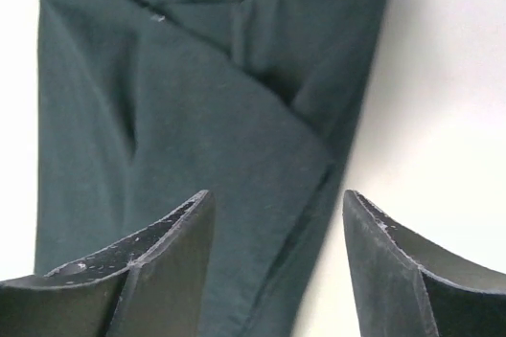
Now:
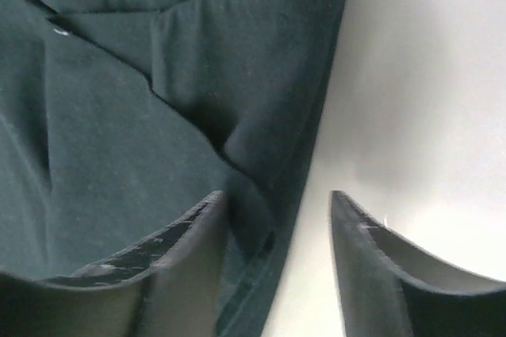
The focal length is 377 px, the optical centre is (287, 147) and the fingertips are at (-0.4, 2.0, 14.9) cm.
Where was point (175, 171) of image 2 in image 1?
[246, 130]
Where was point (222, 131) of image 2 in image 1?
[291, 91]
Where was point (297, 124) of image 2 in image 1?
[353, 80]
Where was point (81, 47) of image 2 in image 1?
[171, 32]
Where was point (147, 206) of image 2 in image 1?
[216, 165]
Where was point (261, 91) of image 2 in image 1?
[325, 56]
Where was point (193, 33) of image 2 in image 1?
[269, 14]
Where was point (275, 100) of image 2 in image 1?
[336, 62]
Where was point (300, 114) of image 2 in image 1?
[355, 72]
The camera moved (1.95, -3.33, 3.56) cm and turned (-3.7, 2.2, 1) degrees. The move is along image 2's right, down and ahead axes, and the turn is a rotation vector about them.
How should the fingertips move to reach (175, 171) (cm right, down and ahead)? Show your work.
Same point in image 1: (246, 130)
Lens distortion: small
Without the rotation = (246, 130) rotated by (3.7, -2.2, -1) degrees = (231, 106)
Parallax in y = 106 - 171 = -65 px
Pixels from centre = 106 - 147 = -41 px
Depth = (focal length * move down - pixels from centre * move ahead) / parallax = (377 * (-3.33) - (-41) * 3.56) / (-65) = (-1255.41 - (-145.96)) / (-65) = -1109.45 / (-65) = 17.1 cm
Right of the camera = (x - centre x) * depth / focal length = (175 - 287) * 17.1 / 377 = -5.1 cm
Down from the camera = (y - centre y) * depth / focal length = (171 - 147) * 17.1 / 377 = 1.1 cm
From the fingertips = (right, down, depth) - fingertips = (-5.1, 1.1, 17.1) - (-0.4, 2.0, 14.9) = (-4.7, -0.9, 2.2) cm
Would the fingertips close on that exact spot? no
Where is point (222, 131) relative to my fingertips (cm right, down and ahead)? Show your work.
Same point in image 1: (291, 91)
Lens distortion: small
Without the rotation = (291, 91) rotated by (3.7, -2.2, -1) degrees = (275, 66)
Parallax in y = 66 - 131 = -65 px
Pixels from centre = 66 - 147 = -81 px
Depth = (focal length * move down - pixels from centre * move ahead) / parallax = (377 * (-3.33) - (-81) * 3.56) / (-65) = (-1255.41 - (-288.36)) / (-65) = -967.05 / (-65) = 14.9 cm
Right of the camera = (x - centre x) * depth / focal length = (222 - 287) * 14.9 / 377 = -2.6 cm
Down from the camera = (y - centre y) * depth / focal length = (131 - 147) * 14.9 / 377 = -0.6 cm
From the fingertips = (right, down, depth) - fingertips = (-2.6, -0.6, 14.9) - (-0.4, 2.0, 14.9) = (-2.2, -2.6, 0.0) cm
Would the fingertips close on that exact spot? no
